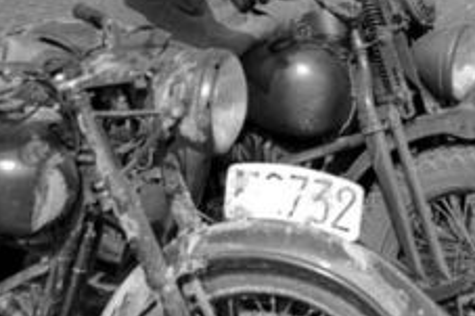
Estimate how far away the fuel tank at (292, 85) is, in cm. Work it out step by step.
Opposite edges: (248, 91), (352, 91)
Physical size: about 26.8 cm
Apparent size = 352 - 248 = 104 px
Focal length: about 1500 px
Distance from the camera = focal length * physical size / apparent size = 1500 * 26.8 / 104 = 386.5 cm
